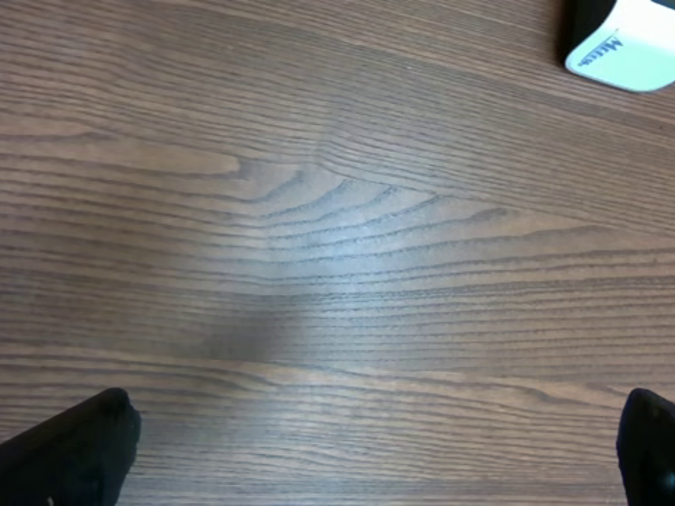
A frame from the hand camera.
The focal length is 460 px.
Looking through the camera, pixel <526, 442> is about 31.8 centimeters away.
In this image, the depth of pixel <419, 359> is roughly 30.3 centimeters.
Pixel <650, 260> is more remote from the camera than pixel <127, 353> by 8.0 centimeters.
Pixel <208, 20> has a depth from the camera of 28.2 centimeters.
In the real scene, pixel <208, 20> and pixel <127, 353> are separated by 20.5 centimeters, point to point.
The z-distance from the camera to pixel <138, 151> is 27.1 centimeters.
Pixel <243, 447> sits 27.8 centimeters from the camera.
